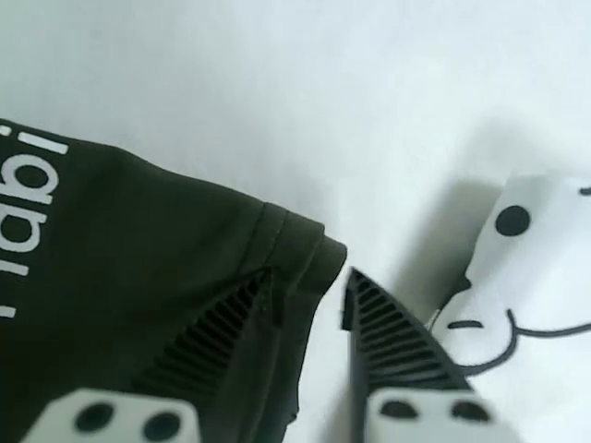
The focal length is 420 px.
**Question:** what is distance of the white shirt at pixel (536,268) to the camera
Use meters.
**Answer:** 0.116 m, roughly.

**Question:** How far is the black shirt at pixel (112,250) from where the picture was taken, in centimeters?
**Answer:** 12.3 cm or so.

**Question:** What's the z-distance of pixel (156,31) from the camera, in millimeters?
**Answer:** I'd say 126 mm.

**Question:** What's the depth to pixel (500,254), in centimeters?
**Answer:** It's about 12.0 cm away.

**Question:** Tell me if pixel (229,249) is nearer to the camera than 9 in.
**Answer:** yes

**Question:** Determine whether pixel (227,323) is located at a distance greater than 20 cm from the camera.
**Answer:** no

